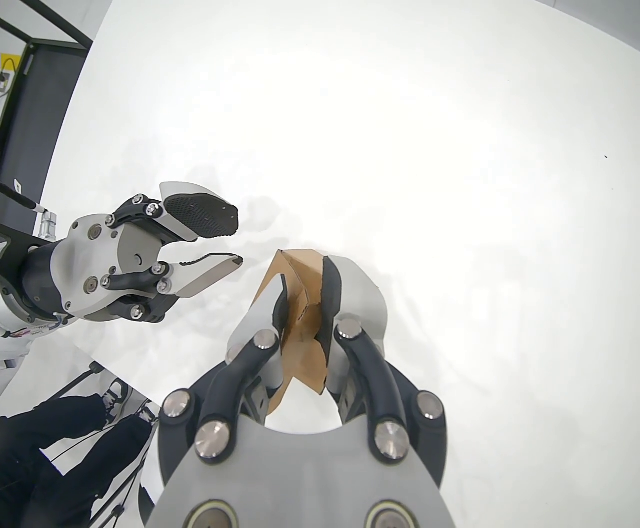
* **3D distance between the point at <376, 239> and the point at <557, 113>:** 9 inches
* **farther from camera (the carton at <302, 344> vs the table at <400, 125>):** The table
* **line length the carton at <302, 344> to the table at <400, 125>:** 9 inches
